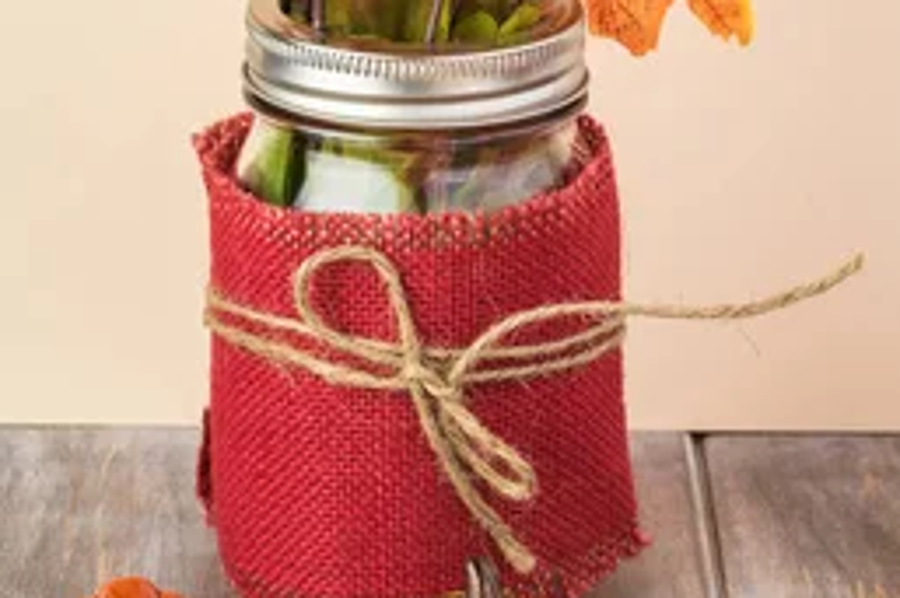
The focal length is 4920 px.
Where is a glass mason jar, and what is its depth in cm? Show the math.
Location: (411, 117)
Edges: (250, 127), (583, 106)
Size in pixels = √((583 - 250)² + (127 - 106)²) = 334 px
True size ≈ 8.4 cm
Depth = focal length · true size / size in pixels = 4920 · 8.4 / 334 = 123.7 cm
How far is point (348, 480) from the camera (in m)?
1.259
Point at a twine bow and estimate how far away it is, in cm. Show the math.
Location: (457, 365)
Edges: (211, 330), (835, 288)
Size in pixels = √((835 - 211)² + (330 - 288)²) = 625 px
True size ≈ 15.8 cm
Depth = focal length · true size / size in pixels = 4920 · 15.8 / 625 = 124.4 cm
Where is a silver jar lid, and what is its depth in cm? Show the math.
Location: (414, 71)
Edges: (243, 71), (586, 75)
Size in pixels = √((586 - 243)² + (75 - 71)²) = 343 px
True size ≈ 8.6 cm
Depth = focal length · true size / size in pixels = 4920 · 8.6 / 343 = 123.4 cm
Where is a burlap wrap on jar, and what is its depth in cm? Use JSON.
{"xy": [372, 438], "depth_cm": 125.2}
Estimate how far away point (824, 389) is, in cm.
151.6
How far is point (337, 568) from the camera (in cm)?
127.1
